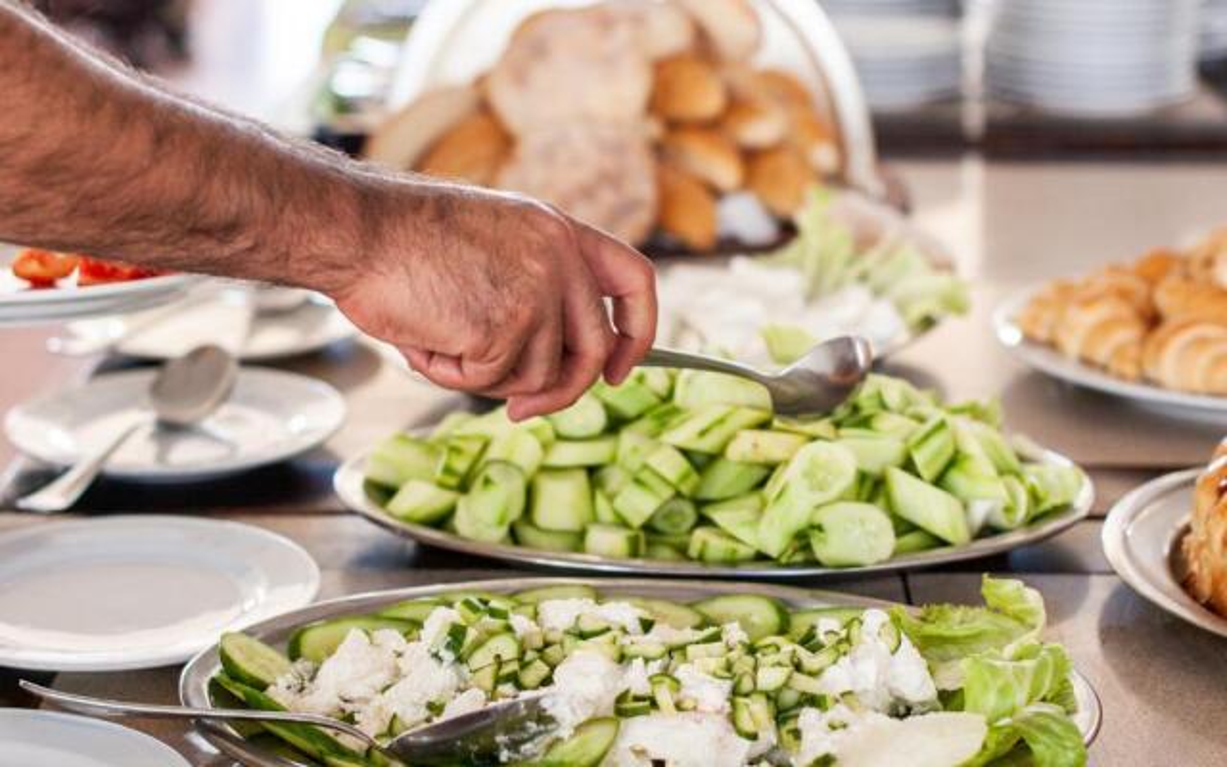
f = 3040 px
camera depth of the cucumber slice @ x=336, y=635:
1.44m
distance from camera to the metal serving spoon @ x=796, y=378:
1.65m
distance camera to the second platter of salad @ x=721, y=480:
1.61m
